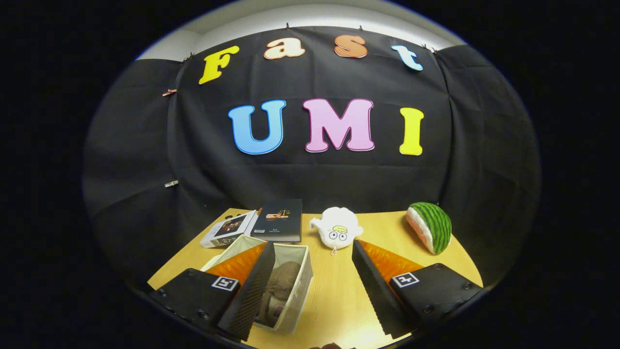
3D dist the surface at (218, 188) to the white flat carton at pixel (227, 230) (millimetres): 499
viewer distance to the dark book at pixel (280, 220) (millimetres): 531
straight-line distance the surface at (334, 153) to the watermelon-slice plush at pixel (431, 227) (millimetres): 597
closer to viewer the watermelon-slice plush at pixel (431, 227) vs the white flat carton at pixel (227, 230): watermelon-slice plush
distance from camera to the white plush toy at pixel (336, 228) (millimetres): 514
the white plush toy at pixel (336, 228) to the dark book at pixel (280, 220) straight line (millimetres): 198
